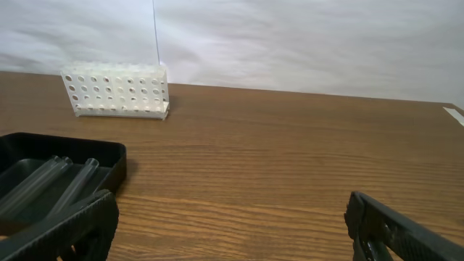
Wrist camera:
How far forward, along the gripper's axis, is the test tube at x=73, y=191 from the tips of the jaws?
5 in in the pointing direction.
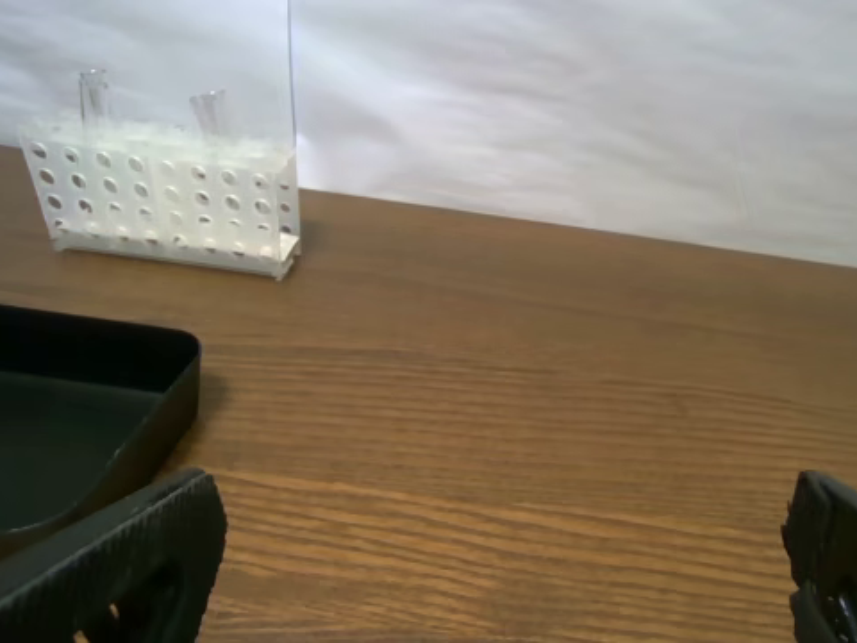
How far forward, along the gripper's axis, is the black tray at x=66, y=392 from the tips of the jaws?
7 in in the pointing direction.
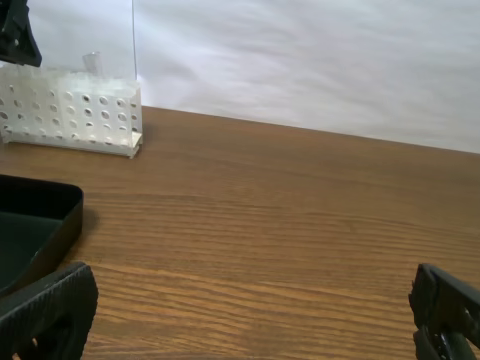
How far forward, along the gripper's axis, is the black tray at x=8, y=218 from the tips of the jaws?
7 in in the pointing direction.
